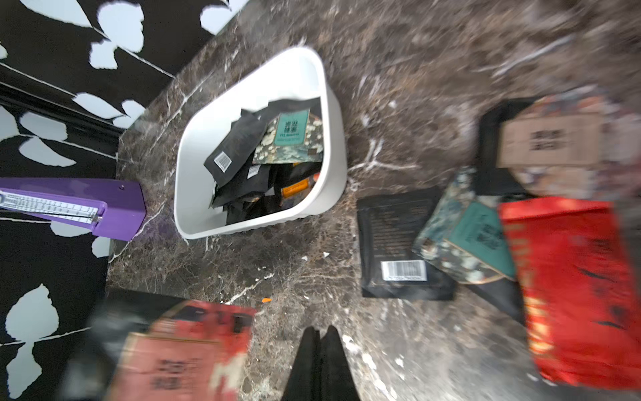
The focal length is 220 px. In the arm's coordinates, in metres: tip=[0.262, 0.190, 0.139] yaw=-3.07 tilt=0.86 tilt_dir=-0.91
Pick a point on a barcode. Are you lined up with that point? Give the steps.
Barcode: at (399, 270)
Going straight down, the gripper lands at: (395, 296)
Offset right in the picture ≈ 0.004 m
Offset up in the picture ≈ 0.021 m
Picture right, in the arm's axes = (cos(yaw), sin(yaw)) = (cos(-3.07), sin(-3.07)) = (-0.997, -0.072)
Picture up, in the arm's axes = (-sin(yaw), cos(yaw)) = (0.072, -0.997)
Move = offset right × picture right + offset up × picture up = 0.004 × (-0.997, -0.072) + 0.021 × (0.072, -0.997) = (-0.002, -0.021) m
New position = tip + move = (0.262, 0.190) + (-0.002, -0.021) = (0.260, 0.169) m
Distance to move = √((-0.002)² + (-0.021)²) = 0.021 m
Lined up (within 0.02 m)? 0.021 ≥ 0.02, so no
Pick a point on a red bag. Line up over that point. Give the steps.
Red bag: at (562, 234)
Going straight down, the gripper lands at: (395, 296)
Offset right in the picture ≈ 0.112 m
Offset up in the picture ≈ 0.046 m
Picture right, in the arm's axes = (cos(yaw), sin(yaw)) = (cos(-3.07), sin(-3.07)) = (-0.997, -0.072)
Picture up, in the arm's axes = (-sin(yaw), cos(yaw)) = (0.072, -0.997)
Move = offset right × picture right + offset up × picture up = 0.112 × (-0.997, -0.072) + 0.046 × (0.072, -0.997) = (-0.108, -0.054) m
New position = tip + move = (0.262, 0.190) + (-0.108, -0.054) = (0.154, 0.136) m
Distance to move = √((-0.108)² + (-0.054)²) = 0.121 m
Lined up to begin with (within 0.02 m)? 0.121 ≥ 0.02, so no
